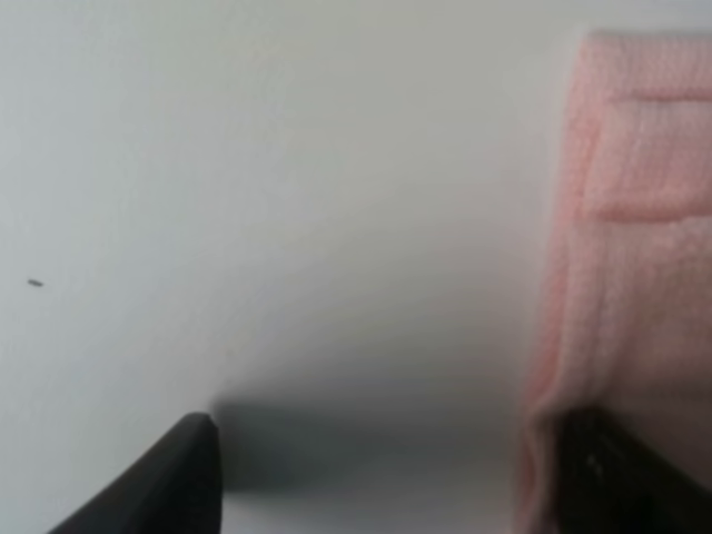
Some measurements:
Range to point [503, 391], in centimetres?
~11.5 cm

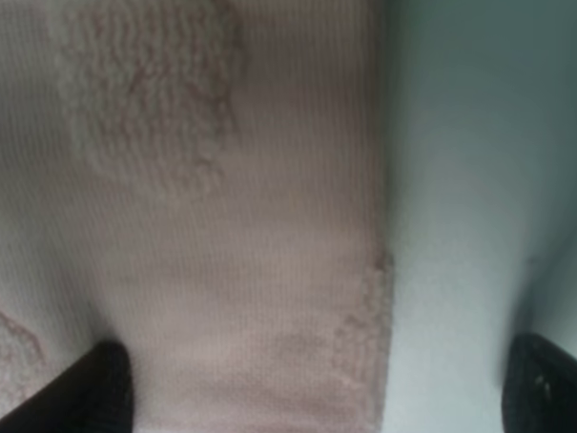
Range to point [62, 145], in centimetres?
~9.9 cm

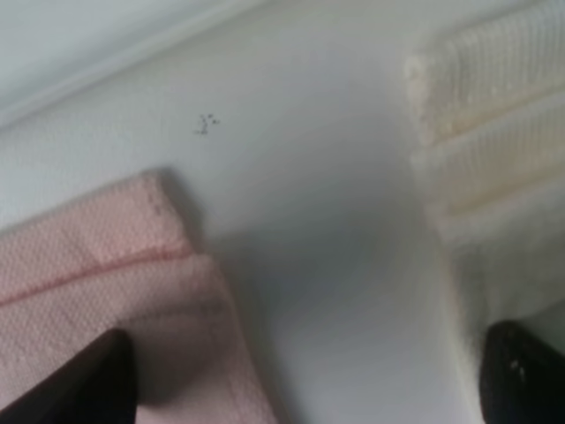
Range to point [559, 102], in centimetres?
~10.4 cm

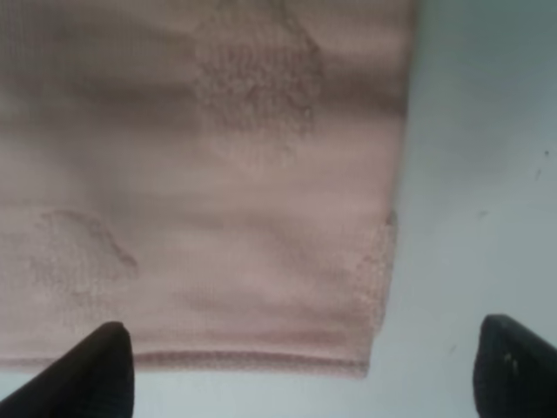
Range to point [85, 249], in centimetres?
~13.5 cm

